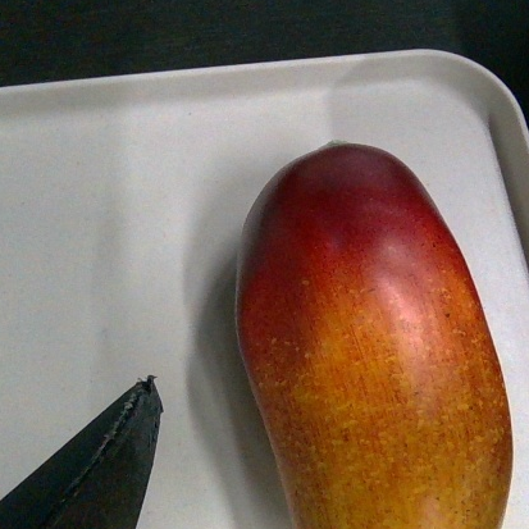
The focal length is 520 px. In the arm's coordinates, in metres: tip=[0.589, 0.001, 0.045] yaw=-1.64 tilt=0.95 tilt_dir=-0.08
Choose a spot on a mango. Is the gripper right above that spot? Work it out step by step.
Mango: at (370, 361)
Spot straight below the gripper: (361, 391)
Error right in the picture ~ 0.003 m
Error up in the picture ~ 0.006 m
Picture right, in the arm's axes = (cos(yaw), sin(yaw)) = (cos(-1.64), sin(-1.64)) = (-0.069, -0.998)
Picture up, in the arm's axes = (-sin(yaw), cos(yaw)) = (0.998, -0.069)
Move = error right * picture right + error up * picture up = 0.003 * (-0.069, -0.998) + 0.006 * (0.998, -0.069) = (0.006, -0.003) m
Target = tip + move = (0.589, 0.001) + (0.006, -0.003) = (0.595, -0.002) m
Distance to move = sqrt(0.006**2 + (-0.003)**2) = 0.007 m
Lined up (within 0.02 m)? 0.007 < 0.02, so yes
